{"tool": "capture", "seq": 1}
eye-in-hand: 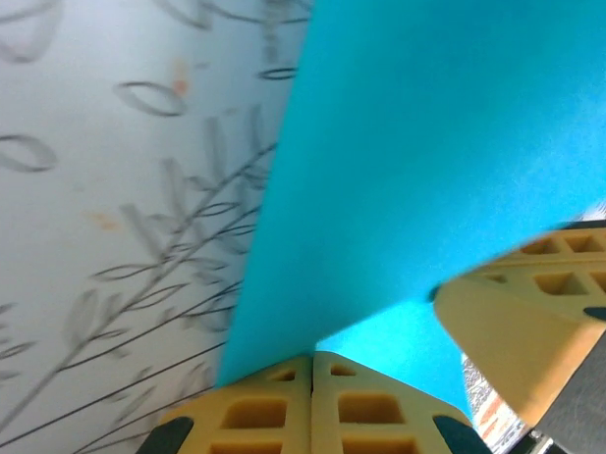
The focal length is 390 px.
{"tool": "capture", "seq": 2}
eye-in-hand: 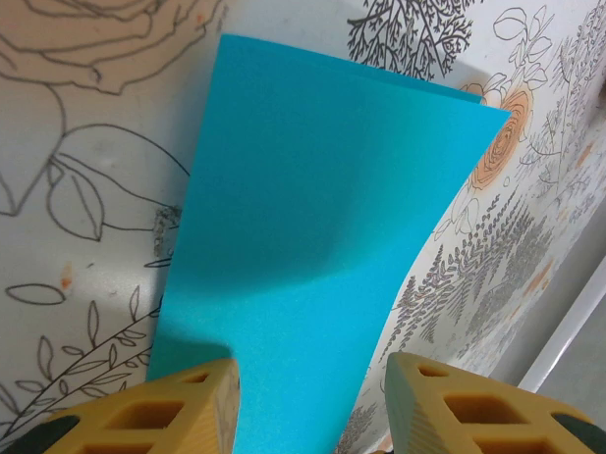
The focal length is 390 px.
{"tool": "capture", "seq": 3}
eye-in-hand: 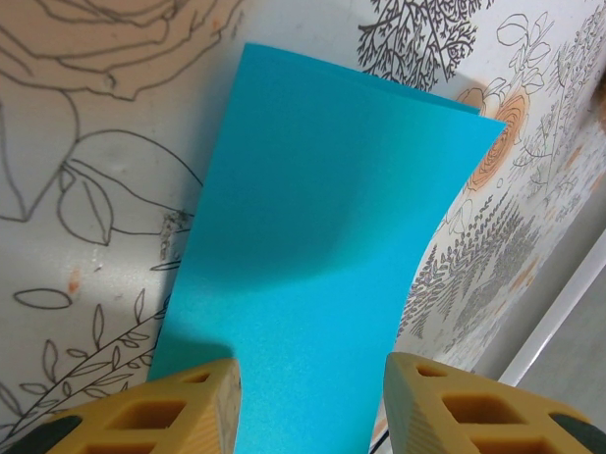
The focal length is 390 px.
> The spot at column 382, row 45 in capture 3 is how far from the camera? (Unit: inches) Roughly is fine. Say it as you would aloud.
Three inches
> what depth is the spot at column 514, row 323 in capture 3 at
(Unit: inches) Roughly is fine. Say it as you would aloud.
Twenty-five inches
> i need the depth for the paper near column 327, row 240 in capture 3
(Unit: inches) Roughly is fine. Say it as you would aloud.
Four inches
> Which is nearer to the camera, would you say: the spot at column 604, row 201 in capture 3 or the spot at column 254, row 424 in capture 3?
The spot at column 254, row 424 in capture 3
